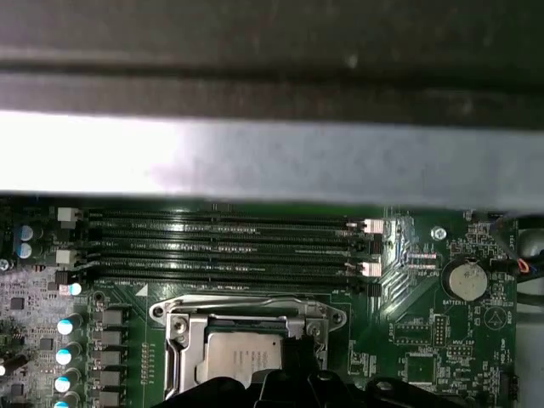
Question: In this picture, how far from the camera is the cpu at (242, 356)? No need to be exact. Tell me briefly.
Answer: That's 17 cm.

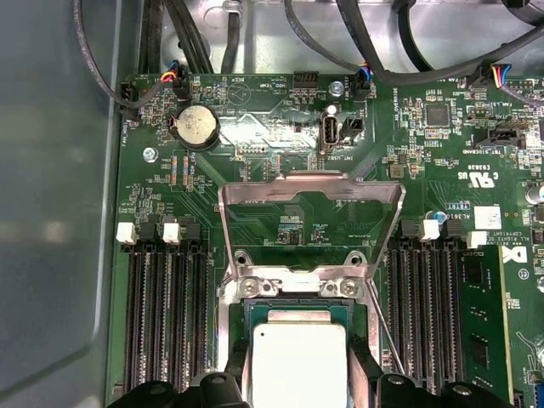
Question: In this picture, how far from the camera is point (297, 211)? No need to be exact. Tell me briefly.
Answer: That's 17 cm.

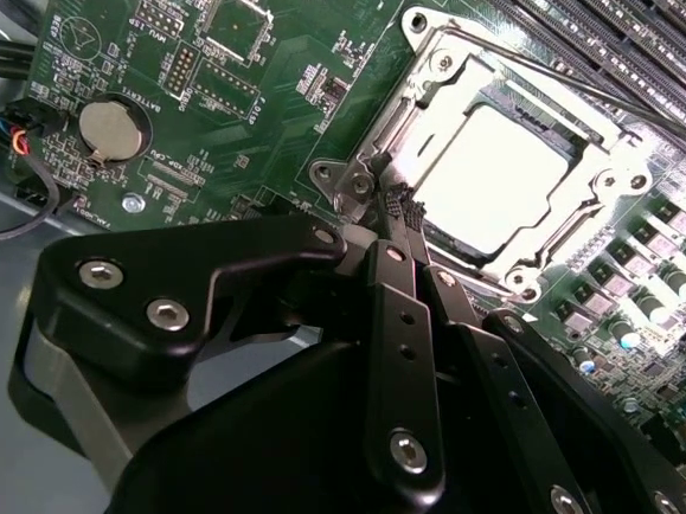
Question: In this picture, how far from the camera is the coin battery at (108, 128)? No need to be exact. Tell me briefly.
Answer: That's 15 cm.

